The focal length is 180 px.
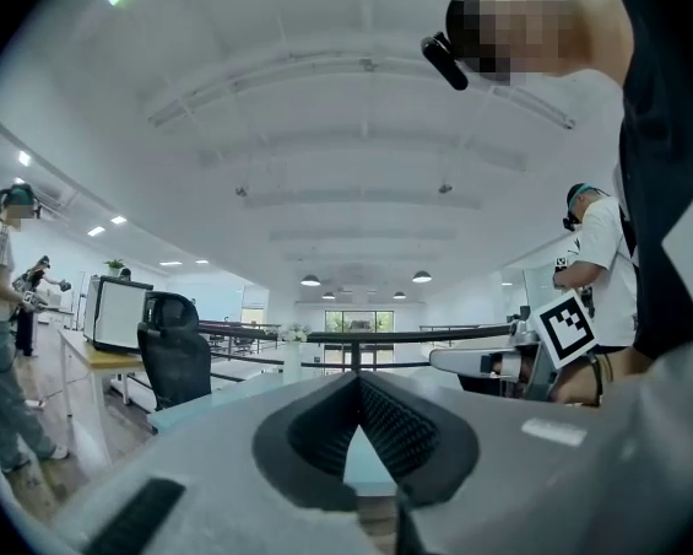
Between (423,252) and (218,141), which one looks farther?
(423,252)

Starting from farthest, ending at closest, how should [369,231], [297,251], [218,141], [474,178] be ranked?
1. [297,251]
2. [369,231]
3. [474,178]
4. [218,141]

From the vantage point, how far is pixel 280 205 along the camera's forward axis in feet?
13.54

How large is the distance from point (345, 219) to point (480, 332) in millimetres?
4099

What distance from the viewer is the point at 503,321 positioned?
10.968 feet

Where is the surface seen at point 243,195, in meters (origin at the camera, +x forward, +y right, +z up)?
(2.575, -1.606, 1.276)

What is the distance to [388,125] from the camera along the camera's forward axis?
7.256 ft

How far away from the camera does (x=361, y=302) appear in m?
6.80

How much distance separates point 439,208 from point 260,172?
3872 millimetres

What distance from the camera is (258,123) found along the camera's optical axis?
2114 millimetres

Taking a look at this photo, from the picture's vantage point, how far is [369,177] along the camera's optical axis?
332.2 cm

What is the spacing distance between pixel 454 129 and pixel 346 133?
1.60 metres

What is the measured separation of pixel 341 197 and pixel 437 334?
343.8 centimetres

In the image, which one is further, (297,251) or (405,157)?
(297,251)

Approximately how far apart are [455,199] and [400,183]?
4.379 ft

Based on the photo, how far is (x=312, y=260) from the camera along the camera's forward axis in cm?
623.8

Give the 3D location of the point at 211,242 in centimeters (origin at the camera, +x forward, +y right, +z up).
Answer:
(332.1, -275.7, 72.8)

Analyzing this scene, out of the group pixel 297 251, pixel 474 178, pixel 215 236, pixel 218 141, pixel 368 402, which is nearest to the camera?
pixel 368 402

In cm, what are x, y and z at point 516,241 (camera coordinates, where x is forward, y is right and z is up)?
(300.8, 356.3, 79.4)

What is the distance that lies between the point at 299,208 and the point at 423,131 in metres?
3.06

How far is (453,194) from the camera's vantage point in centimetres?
343.7

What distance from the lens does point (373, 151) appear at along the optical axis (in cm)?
265.8

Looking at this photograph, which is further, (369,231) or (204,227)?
(369,231)
